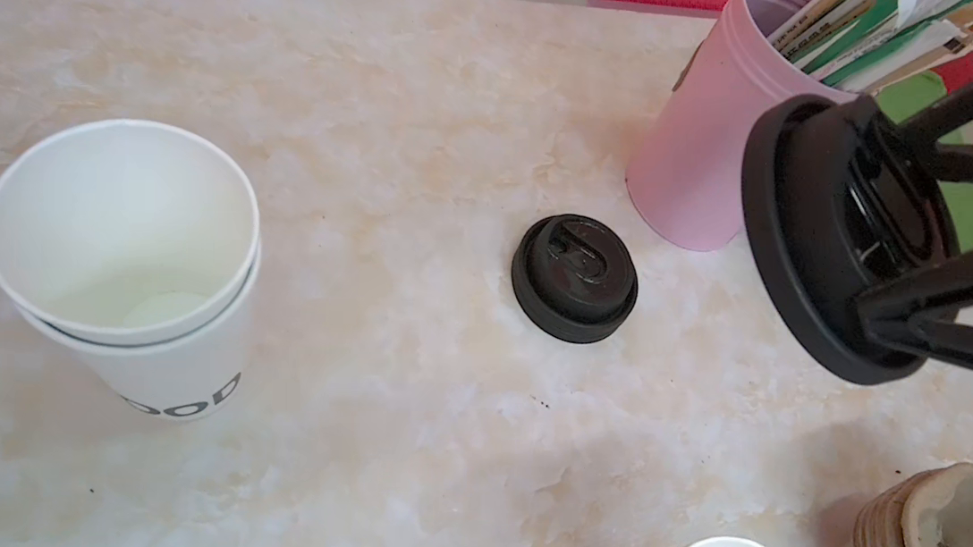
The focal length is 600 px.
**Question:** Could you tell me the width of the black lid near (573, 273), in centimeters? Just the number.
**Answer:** 8.5

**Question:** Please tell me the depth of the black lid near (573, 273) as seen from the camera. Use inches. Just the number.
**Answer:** 15.7

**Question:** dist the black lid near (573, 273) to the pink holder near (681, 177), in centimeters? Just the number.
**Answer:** 11.3

